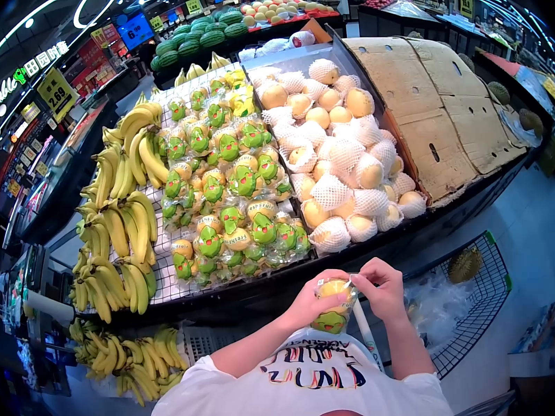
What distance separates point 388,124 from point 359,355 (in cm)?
70.2

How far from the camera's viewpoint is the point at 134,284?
2.005 feet

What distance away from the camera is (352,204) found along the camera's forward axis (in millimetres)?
603

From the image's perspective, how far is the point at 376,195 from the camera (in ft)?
1.853

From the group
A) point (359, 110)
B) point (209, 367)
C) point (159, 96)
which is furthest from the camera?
point (159, 96)

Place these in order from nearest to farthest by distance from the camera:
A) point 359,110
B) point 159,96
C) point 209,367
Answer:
point 209,367 < point 359,110 < point 159,96

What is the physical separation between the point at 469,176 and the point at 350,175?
614 mm

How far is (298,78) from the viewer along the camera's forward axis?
0.656 meters

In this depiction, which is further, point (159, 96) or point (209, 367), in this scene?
point (159, 96)

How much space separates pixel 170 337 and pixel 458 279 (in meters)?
1.468

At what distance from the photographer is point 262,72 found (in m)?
0.674

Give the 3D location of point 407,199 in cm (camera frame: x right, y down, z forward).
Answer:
(40.9, -2.6, 58.2)

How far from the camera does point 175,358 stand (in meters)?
0.687

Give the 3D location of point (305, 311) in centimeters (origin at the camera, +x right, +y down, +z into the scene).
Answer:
(4.9, 17.5, 33.2)

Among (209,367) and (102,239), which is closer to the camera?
(209,367)

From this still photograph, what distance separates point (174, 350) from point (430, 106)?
1.638 metres

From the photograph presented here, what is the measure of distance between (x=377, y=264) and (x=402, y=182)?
0.402 metres

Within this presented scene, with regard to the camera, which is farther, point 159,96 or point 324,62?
point 159,96

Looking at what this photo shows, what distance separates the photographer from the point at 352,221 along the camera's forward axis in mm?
590

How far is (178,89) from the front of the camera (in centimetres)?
79.9

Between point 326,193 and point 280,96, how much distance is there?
365mm

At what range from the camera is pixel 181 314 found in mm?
843

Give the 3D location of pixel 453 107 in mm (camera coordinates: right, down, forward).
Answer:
(898, -514, 719)
